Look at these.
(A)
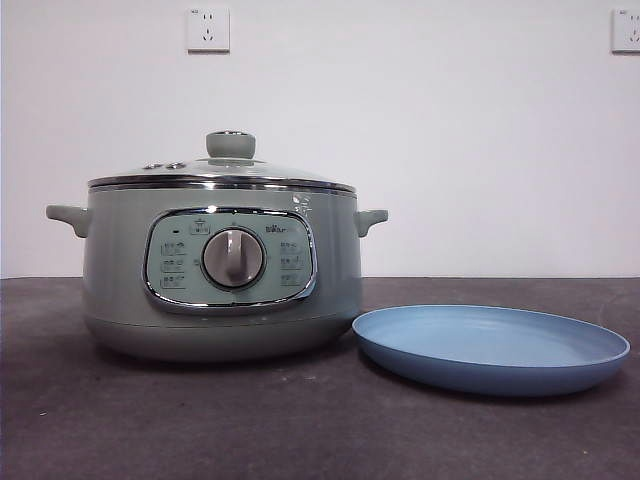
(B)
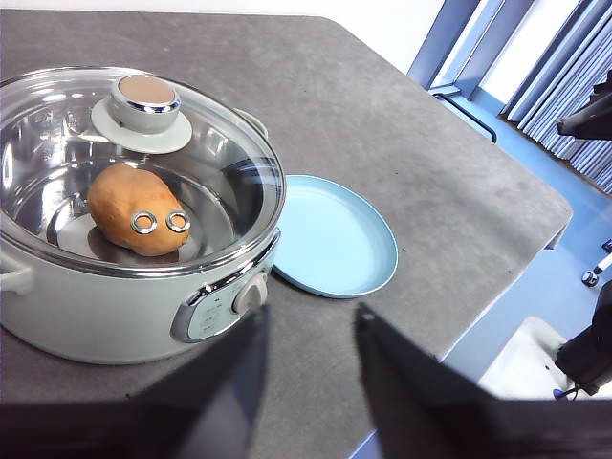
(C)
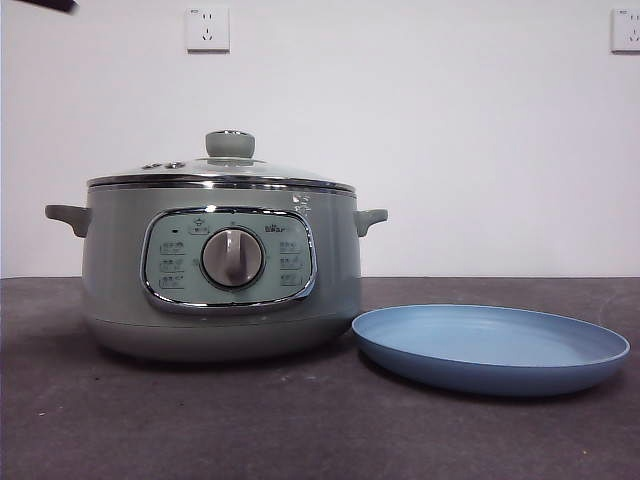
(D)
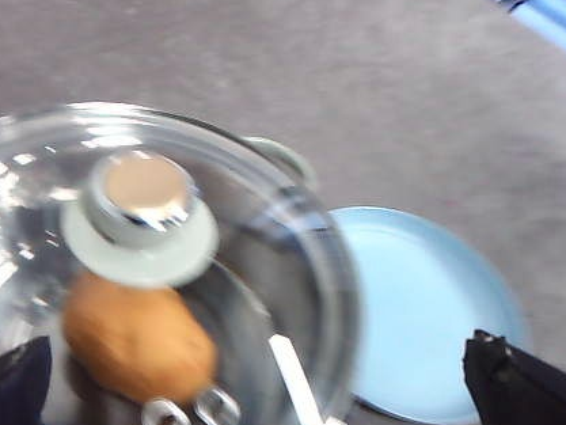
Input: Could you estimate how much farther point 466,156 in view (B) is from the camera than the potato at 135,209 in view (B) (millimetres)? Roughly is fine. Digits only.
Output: 520
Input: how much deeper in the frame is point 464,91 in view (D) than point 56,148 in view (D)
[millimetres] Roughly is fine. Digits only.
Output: 414
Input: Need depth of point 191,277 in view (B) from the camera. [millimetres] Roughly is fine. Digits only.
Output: 287
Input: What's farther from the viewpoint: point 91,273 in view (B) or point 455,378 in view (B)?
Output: point 91,273 in view (B)
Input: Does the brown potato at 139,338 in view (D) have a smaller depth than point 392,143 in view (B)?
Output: Yes
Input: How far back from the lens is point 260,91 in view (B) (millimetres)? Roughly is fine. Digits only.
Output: 762
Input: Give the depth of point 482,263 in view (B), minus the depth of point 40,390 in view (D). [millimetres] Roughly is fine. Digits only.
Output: 523
